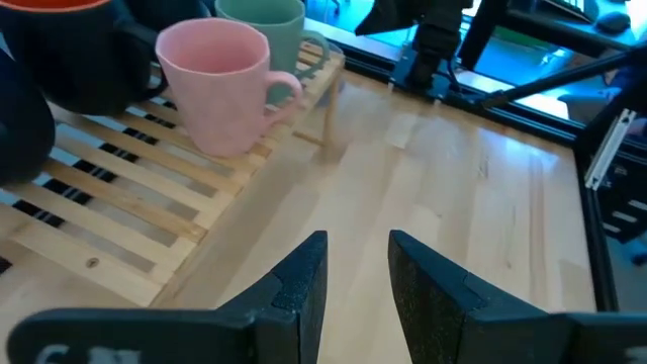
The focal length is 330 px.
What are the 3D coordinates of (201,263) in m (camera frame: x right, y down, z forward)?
(-0.163, 0.102, 0.426)

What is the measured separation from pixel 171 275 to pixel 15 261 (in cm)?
30.3

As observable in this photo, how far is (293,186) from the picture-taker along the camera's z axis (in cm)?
52.6

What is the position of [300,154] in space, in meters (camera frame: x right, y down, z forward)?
(-0.045, -0.054, 0.574)

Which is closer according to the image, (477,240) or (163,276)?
(163,276)

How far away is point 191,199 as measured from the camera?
28.6 cm

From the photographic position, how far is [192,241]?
0.262 metres

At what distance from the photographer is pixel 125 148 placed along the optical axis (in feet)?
1.025

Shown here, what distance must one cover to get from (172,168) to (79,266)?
108 mm

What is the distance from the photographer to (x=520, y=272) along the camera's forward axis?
18.92 inches

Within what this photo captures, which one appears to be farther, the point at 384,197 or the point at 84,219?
the point at 384,197

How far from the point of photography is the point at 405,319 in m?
0.088

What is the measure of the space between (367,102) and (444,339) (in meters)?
0.664

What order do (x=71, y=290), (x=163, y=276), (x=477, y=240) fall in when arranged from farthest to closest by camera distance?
(x=477, y=240), (x=71, y=290), (x=163, y=276)

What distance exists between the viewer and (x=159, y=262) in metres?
0.246

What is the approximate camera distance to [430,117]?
2.263 ft

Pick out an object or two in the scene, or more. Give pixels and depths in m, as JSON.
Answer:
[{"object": "pink mug", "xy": [218, 86], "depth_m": 0.248}]

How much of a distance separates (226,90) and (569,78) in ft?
2.081
